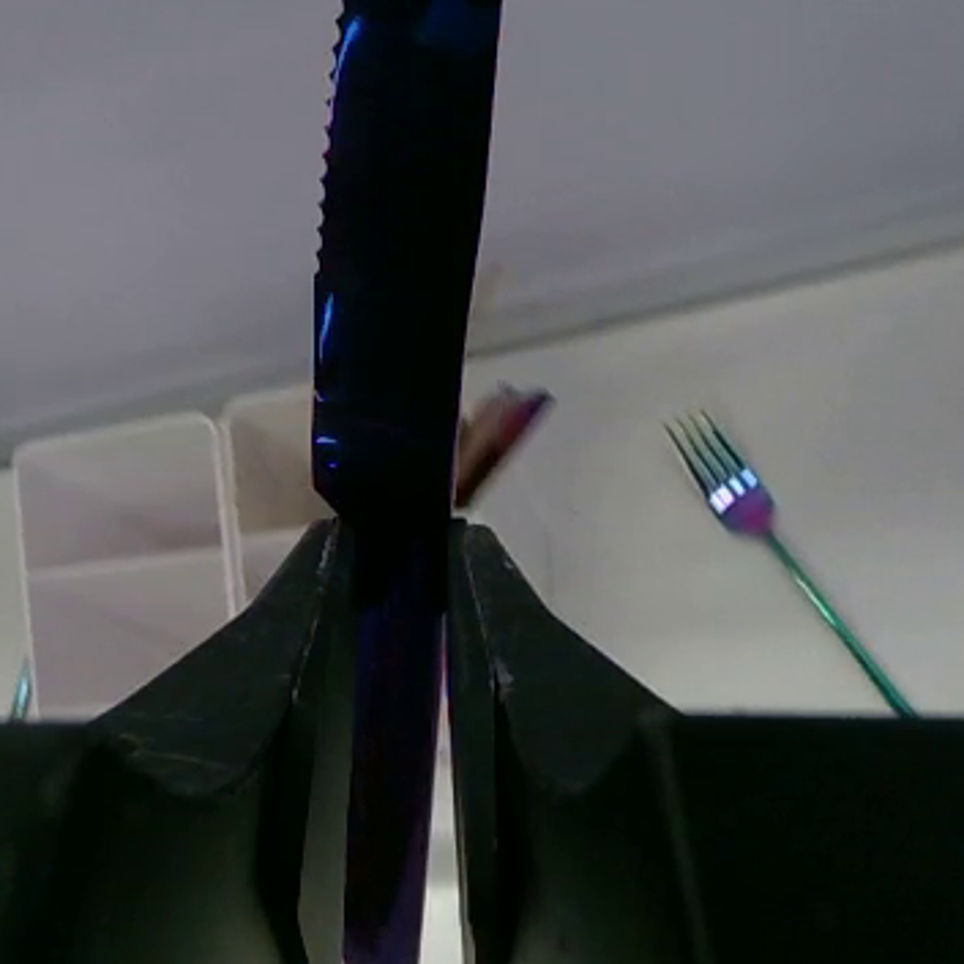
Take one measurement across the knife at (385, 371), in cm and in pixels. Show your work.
Actual span ≈ 1.7 cm
Edge pixels: (315, 365), (460, 378)
Span in the image = √((460 − 315)² + (378 − 365)²) = 146 px
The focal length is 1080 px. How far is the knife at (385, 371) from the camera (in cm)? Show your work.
Distance from the camera = focal length × actual span ÷ span in the image = 1080 × 1.7 ÷ 146 = 12.6 cm
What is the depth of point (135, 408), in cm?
62.8
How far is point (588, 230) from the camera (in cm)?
52.1
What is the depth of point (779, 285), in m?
0.503
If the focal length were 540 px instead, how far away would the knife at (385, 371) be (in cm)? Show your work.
Distance from the camera = focal length × actual span ÷ span in the image = 540 × 1.7 ÷ 146 = 6.3 cm
